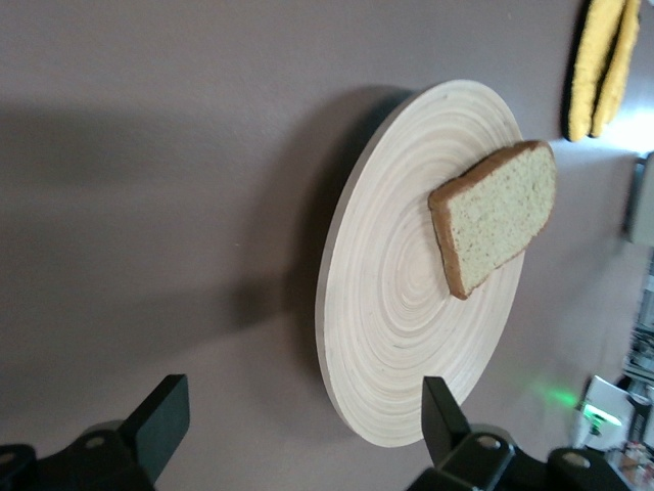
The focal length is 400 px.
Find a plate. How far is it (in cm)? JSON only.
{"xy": [399, 327], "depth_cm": 34.2}
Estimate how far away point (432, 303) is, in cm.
37.7
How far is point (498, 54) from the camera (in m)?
0.40
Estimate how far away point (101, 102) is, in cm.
17.0
